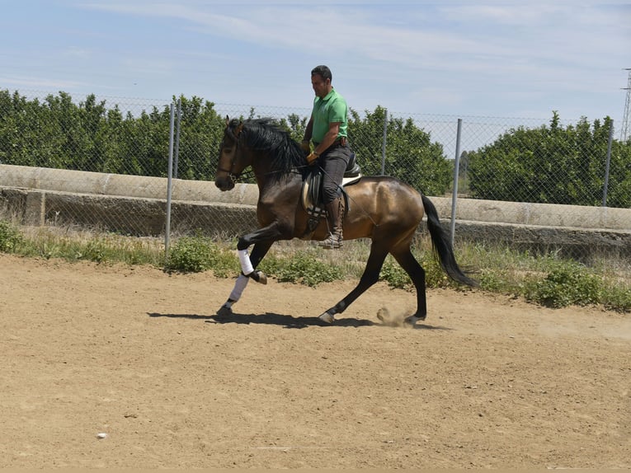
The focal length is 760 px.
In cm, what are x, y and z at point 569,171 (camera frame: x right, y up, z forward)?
(580, 148, 1739)

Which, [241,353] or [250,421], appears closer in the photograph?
[250,421]

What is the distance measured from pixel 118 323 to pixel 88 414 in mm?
3049

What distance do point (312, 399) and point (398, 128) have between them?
1379 centimetres

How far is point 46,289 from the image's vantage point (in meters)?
10.1

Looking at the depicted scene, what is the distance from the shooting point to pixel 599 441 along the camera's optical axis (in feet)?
17.8

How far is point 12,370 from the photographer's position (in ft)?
21.3

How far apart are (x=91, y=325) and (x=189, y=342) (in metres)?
1.29

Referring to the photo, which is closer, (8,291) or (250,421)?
(250,421)

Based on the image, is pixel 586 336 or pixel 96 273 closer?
pixel 586 336

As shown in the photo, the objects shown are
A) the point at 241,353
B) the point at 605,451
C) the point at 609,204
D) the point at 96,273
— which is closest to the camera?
the point at 605,451

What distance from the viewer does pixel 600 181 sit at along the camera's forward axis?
16.3 m

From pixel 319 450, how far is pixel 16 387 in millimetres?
2591

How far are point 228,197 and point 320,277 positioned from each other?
3584 mm

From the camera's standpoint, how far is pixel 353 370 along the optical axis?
7.07 m

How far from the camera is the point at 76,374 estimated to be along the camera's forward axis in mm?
6478

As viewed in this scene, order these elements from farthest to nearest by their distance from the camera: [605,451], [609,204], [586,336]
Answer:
1. [609,204]
2. [586,336]
3. [605,451]

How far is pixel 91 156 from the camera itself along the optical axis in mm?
18472

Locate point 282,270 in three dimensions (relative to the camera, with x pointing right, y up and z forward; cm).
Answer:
(-51, -53, 1182)

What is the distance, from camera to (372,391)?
6468 millimetres

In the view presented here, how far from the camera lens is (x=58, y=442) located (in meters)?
4.91

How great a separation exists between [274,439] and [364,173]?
12.1m

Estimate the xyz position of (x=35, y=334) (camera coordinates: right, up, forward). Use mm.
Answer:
(-2872, -1001, 7798)
